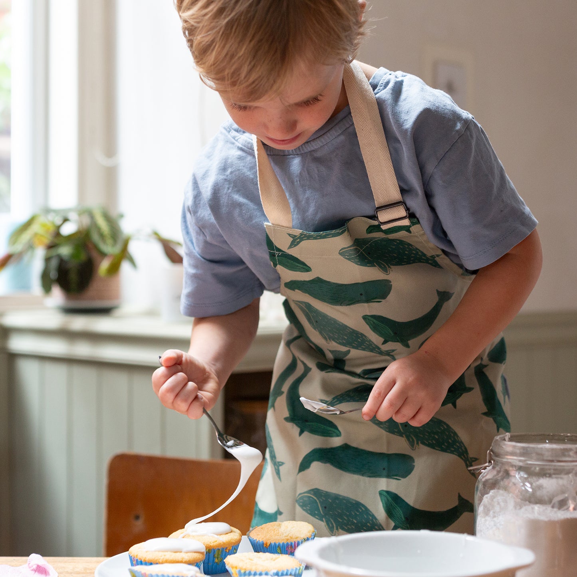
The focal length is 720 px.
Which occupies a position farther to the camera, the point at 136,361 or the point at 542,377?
the point at 542,377

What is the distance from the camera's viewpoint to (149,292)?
6.64ft

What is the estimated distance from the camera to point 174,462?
112 centimetres

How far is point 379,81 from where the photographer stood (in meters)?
0.79

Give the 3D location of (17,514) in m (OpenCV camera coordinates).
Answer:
(-0.71, 0.59, 1.89)

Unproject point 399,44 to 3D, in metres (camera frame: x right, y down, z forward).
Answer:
(0.26, -0.58, 1.72)

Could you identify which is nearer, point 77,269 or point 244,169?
point 244,169

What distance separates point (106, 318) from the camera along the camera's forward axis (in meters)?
1.74

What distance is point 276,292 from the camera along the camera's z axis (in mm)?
951

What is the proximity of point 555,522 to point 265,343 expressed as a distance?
0.97m

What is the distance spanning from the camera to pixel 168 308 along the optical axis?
1.62 metres

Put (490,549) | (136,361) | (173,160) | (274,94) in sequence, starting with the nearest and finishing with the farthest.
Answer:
1. (490,549)
2. (274,94)
3. (136,361)
4. (173,160)

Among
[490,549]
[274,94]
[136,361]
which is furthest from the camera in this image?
[136,361]

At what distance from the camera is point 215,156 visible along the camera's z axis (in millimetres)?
872

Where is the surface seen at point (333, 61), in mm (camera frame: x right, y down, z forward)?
(39, -198, 632)

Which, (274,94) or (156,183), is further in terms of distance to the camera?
(156,183)

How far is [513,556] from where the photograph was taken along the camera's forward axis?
46 centimetres

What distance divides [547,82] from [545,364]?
2.61ft

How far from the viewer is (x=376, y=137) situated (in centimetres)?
75

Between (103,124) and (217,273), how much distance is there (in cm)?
136

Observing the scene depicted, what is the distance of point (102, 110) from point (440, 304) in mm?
1562

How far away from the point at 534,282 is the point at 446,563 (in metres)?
0.36

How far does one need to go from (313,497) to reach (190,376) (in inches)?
8.1
